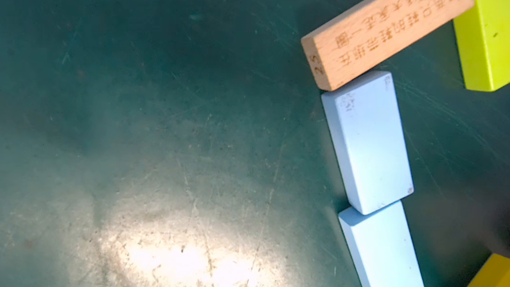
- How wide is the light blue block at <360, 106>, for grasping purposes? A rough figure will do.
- 3 cm
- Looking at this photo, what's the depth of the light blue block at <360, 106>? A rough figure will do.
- 15 cm
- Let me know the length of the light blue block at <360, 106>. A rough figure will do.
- 6 cm
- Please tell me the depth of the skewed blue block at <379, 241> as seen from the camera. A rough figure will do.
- 17 cm
